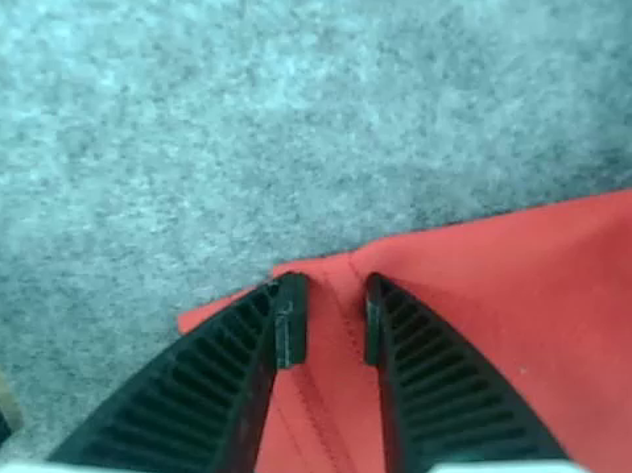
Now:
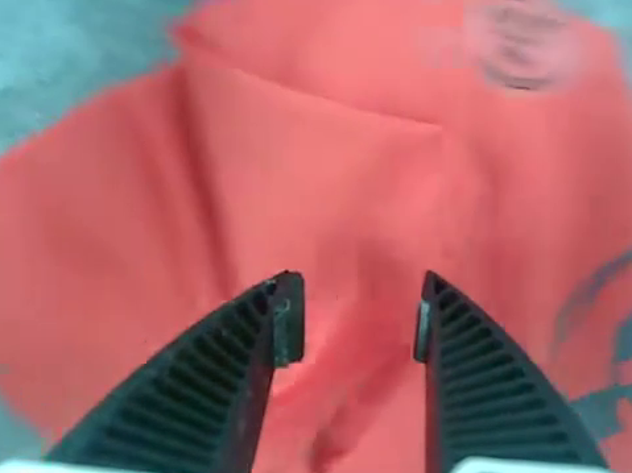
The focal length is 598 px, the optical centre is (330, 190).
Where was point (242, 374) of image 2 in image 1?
on the gripper
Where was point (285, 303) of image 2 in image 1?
on the gripper
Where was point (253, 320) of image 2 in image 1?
on the gripper
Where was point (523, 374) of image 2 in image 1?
on the gripper
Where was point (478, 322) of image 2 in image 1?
on the gripper
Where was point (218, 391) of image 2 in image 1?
on the gripper
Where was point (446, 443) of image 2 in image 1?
on the gripper
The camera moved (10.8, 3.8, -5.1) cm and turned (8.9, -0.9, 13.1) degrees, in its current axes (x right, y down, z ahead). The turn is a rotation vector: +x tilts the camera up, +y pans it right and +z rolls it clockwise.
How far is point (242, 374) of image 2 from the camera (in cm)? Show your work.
In image 1: it moves with the camera, so can't triangulate
Estimated depth: about 10.1 cm
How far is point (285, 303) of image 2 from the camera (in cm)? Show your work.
In image 1: it moves with the camera, so can't triangulate
Estimated depth: about 12.3 cm
